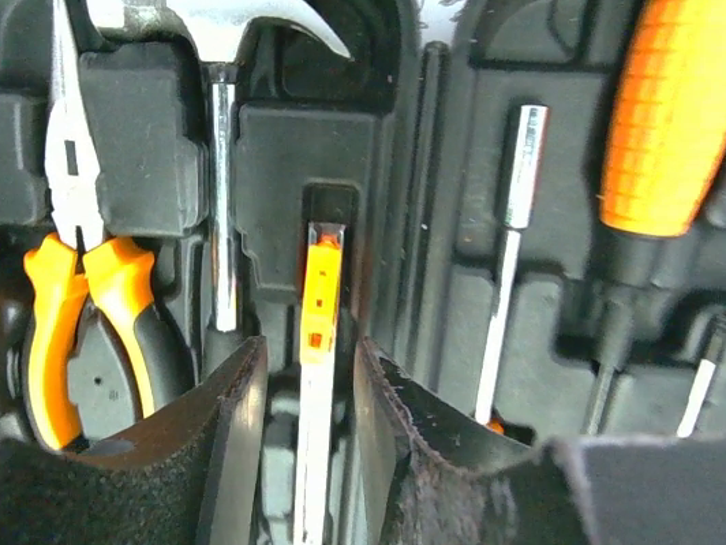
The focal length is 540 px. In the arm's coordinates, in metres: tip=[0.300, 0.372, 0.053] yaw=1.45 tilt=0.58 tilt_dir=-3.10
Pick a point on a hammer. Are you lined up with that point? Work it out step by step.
Hammer: pixel (213, 10)
Going straight down, the gripper lands at: (312, 337)
Offset right in the picture ≈ -0.025 m
Offset up in the picture ≈ 0.089 m
Picture right, in the arm's axes = (cos(yaw), sin(yaw)) = (cos(1.45), sin(1.45)) = (0.121, 0.993)
Picture up, in the arm's axes = (-sin(yaw), cos(yaw)) = (-0.993, 0.121)
Move = offset right × picture right + offset up × picture up = -0.025 × (0.121, 0.993) + 0.089 × (-0.993, 0.121) = (-0.091, -0.014) m
New position = tip + move = (0.300, 0.372) + (-0.091, -0.014) = (0.209, 0.358) m
Length of the move = √((-0.091)² + (-0.014)²) = 0.092 m
Lined up (within 0.02 m)? 0.092 ≥ 0.02, so no
